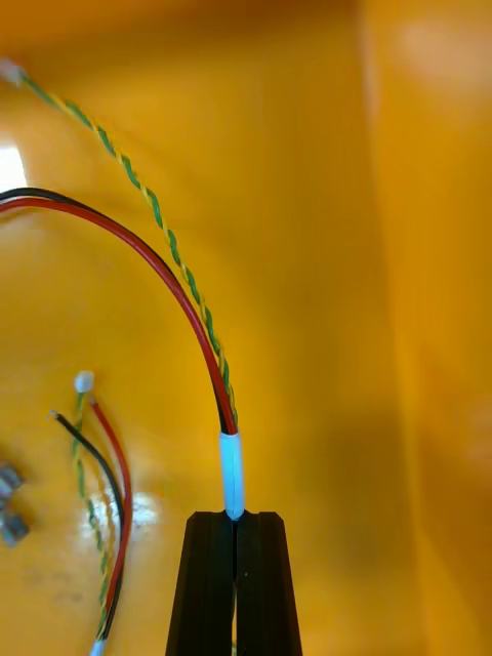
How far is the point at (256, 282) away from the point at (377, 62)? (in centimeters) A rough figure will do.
Roughly 6 centimeters in a straight line.
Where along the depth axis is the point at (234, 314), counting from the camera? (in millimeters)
Looks like 115 millimeters.
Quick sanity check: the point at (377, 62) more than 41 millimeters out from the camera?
yes
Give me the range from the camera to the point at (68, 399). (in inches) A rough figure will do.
Maybe 5 inches.
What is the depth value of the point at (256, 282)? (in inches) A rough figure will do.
Its depth is about 4 inches.
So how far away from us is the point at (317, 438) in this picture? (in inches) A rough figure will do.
That's 5 inches.
